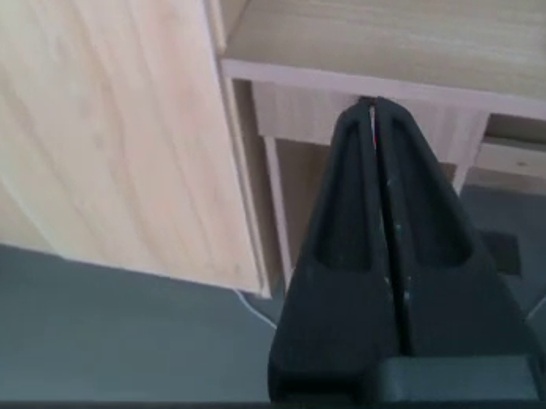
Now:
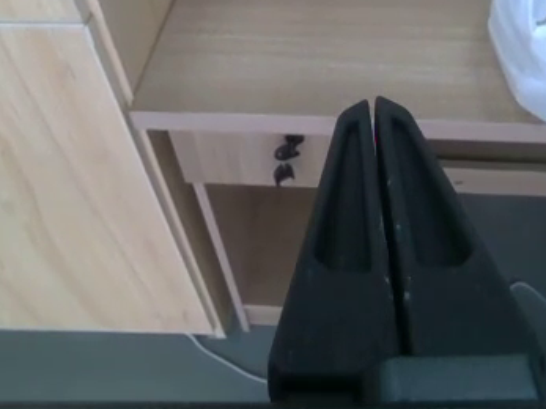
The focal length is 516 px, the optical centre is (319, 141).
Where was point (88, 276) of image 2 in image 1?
[156, 217]
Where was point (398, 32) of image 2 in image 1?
[477, 12]
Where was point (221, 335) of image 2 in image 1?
[266, 295]
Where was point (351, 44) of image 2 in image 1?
[431, 19]
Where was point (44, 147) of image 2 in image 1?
[140, 85]
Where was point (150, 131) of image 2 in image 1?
[235, 80]
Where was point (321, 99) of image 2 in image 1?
[399, 66]
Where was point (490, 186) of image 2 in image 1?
out of view
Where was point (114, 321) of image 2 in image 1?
[171, 266]
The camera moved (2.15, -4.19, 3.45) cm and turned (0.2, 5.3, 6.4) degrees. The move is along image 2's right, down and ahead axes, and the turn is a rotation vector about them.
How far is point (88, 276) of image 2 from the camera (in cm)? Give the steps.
Match in image 1: (156, 217)
Lens distortion: small
Corrected for the turn = (156, 217) rotated by (-0.2, -5.3, -6.4) degrees = (112, 242)
Shift in y = 242 − 276 = -34 px
Pixels from centre = 242 − 141 = 101 px
Depth = (focal length × move down − pixels from centre × move ahead) ÷ shift = (516 × (-4.19) − 101 × 3.45) ÷ (-34) = (-2162.04 − 348.45) ÷ (-34) = -2510.49 ÷ (-34) = 73.8 cm
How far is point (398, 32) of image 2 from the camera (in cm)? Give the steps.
Match in image 1: (477, 12)
Lens distortion: small
Corrected for the turn = (477, 12) rotated by (-0.2, -5.3, -6.4) degrees = (411, 3)
Shift in y = 3 − 32 = -29 px
Pixels from centre = 3 − 141 = -138 px
Depth = (focal length × move down − pixels from centre × move ahead) ÷ shift = (516 × (-4.19) − (-138) × 3.45) ÷ (-29) = (-2162.04 − (-476.1)) ÷ (-29) = -1685.94 ÷ (-29) = 58.1 cm
